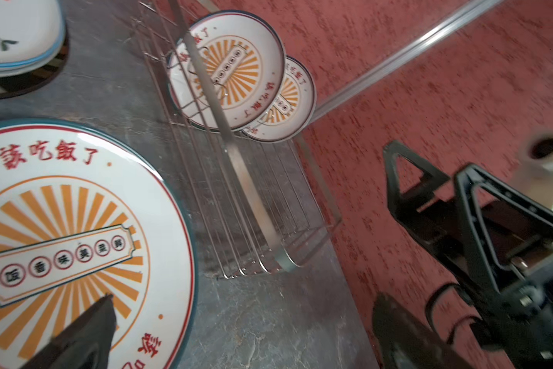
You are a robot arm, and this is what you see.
- Should the camera pan left to bring the white orange-sunburst plate near (1, 204) to the centre of the shot?
= yes
- Would lifting the white orange-sunburst plate near (1, 204) straight up in the picture leave it on the right side of the image?
= no
